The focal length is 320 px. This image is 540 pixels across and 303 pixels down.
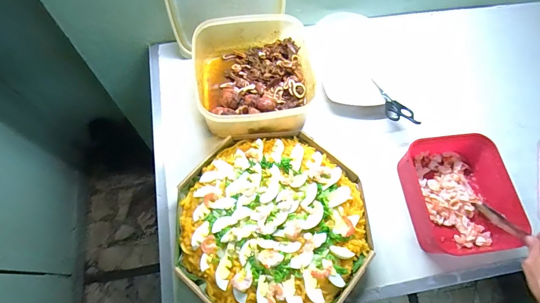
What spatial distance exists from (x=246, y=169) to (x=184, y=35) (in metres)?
0.30

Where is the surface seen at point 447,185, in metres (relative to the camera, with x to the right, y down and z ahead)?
(0.321, 0.062, 0.585)

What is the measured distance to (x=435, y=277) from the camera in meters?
0.53

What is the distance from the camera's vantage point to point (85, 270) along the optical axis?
45.11 inches

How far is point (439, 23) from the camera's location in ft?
2.43

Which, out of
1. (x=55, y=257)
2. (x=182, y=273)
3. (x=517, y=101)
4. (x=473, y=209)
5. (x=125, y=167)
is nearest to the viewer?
(x=182, y=273)

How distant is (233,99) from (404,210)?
37.6 cm

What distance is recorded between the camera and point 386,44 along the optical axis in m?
0.71

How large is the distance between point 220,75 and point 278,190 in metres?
0.28

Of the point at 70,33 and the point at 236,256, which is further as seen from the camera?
the point at 70,33

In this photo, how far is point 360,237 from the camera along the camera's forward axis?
1.689ft

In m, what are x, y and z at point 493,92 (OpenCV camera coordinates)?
(0.497, -0.131, 0.718)

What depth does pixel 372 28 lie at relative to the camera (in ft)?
2.33

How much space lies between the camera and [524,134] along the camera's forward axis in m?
0.67

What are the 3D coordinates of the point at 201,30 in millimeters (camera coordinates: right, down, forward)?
(-127, -222, 592)

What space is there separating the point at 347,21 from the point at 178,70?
1.219ft

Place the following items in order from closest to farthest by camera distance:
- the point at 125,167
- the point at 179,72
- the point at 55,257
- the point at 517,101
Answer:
the point at 179,72 < the point at 517,101 < the point at 55,257 < the point at 125,167

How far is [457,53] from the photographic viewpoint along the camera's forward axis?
0.74 m

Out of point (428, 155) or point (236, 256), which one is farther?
point (428, 155)

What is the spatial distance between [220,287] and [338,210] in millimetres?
217

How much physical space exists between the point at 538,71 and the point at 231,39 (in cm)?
71.3

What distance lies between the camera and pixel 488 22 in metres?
0.75

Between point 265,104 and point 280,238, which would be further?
point 265,104
